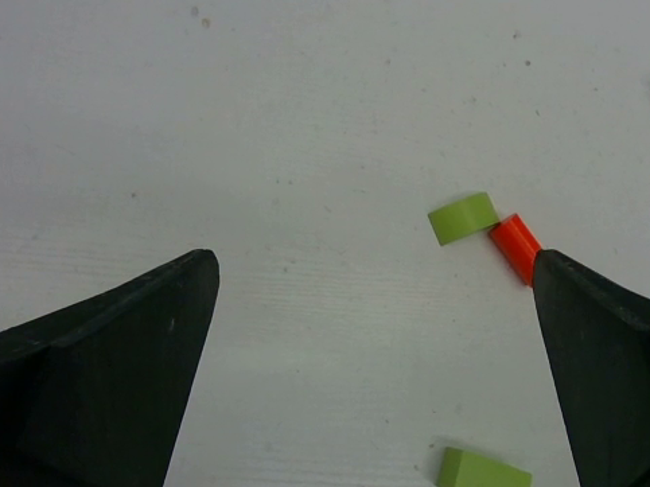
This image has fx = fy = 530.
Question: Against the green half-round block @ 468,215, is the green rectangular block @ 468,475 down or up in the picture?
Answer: down

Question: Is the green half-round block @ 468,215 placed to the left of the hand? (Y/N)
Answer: N

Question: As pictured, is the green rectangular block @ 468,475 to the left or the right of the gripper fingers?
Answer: right

